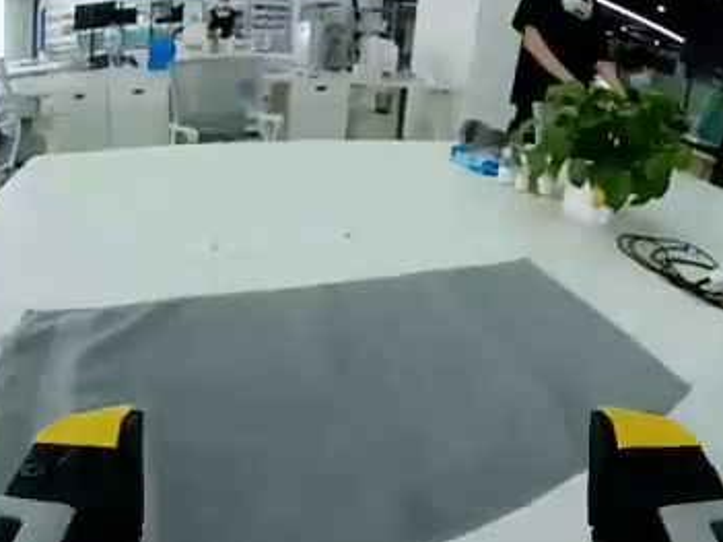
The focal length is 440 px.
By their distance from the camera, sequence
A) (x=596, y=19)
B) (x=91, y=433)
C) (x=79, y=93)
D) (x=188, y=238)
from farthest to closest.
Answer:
(x=79, y=93) → (x=596, y=19) → (x=188, y=238) → (x=91, y=433)

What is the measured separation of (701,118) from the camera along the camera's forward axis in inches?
56.12

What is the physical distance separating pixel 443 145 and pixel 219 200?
78.0 cm

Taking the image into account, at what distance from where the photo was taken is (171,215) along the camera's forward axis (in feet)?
2.23

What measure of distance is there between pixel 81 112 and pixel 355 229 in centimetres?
244.8

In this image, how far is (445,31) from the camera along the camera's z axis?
328.8 centimetres

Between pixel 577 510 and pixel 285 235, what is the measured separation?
20.99 inches

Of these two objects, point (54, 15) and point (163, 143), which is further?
point (54, 15)

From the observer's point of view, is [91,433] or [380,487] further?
[380,487]

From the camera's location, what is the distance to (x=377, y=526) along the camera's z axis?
274 mm

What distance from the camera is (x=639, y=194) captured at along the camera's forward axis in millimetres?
684

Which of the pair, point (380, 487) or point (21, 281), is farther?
point (21, 281)

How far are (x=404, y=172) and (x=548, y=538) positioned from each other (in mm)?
855

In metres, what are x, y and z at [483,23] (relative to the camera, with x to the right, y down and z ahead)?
(0.942, -1.912, 2.920)

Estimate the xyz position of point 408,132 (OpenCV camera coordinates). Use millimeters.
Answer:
(438, -1284, 3926)

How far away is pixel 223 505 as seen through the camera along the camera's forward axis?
27.4cm

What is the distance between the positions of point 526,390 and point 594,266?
356 mm

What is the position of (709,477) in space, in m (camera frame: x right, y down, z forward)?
(0.072, 0.048, 0.063)

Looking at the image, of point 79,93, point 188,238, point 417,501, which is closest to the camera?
point 417,501

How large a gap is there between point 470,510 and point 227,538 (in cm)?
17.5

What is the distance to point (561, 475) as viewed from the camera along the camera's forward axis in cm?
31.2

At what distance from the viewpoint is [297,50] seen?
3.59 metres

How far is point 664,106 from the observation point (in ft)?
2.19
